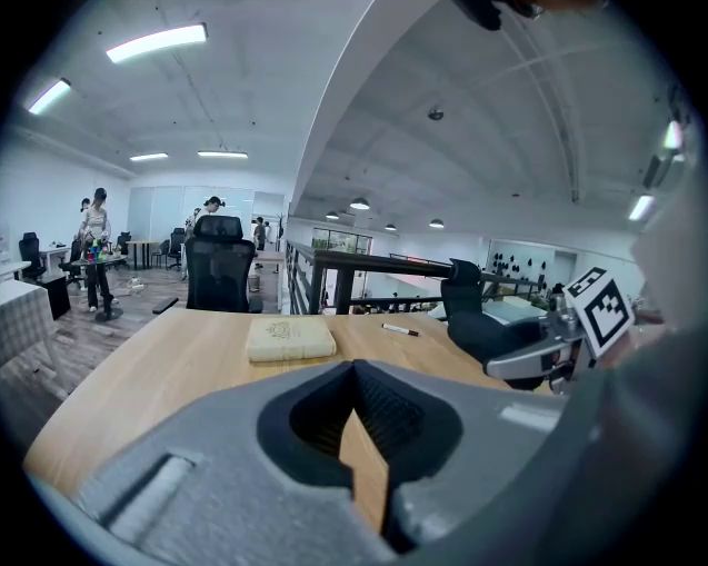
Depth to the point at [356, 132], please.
Around 108.3 inches
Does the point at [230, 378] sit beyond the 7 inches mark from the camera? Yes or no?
Yes
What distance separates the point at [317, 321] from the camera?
Around 20.6 inches
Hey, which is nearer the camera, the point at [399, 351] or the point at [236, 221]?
The point at [399, 351]
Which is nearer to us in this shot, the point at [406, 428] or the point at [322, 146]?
The point at [406, 428]
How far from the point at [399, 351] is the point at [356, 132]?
Around 158.4 inches
